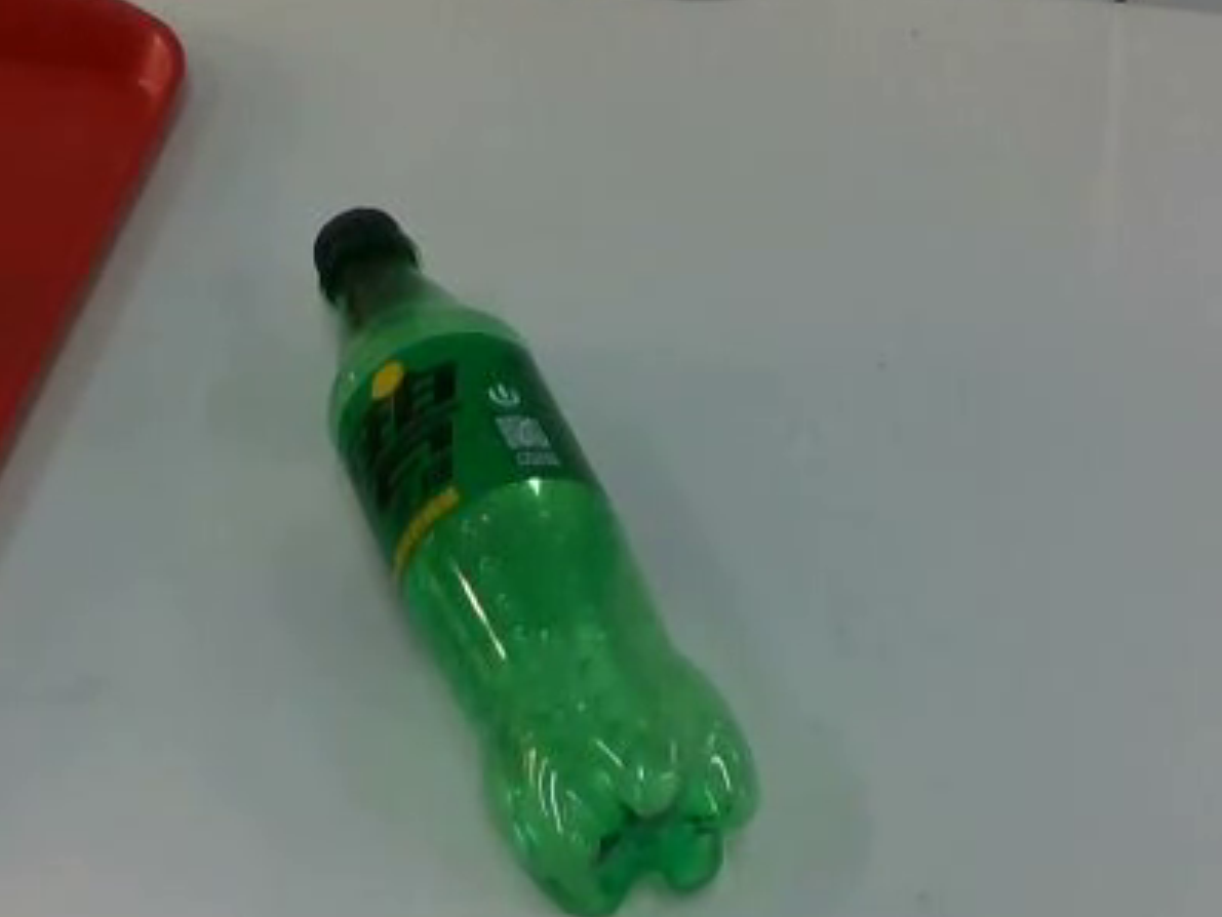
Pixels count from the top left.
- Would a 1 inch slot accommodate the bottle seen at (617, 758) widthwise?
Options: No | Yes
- No
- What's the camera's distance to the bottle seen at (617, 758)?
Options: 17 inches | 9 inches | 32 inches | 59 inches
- 17 inches
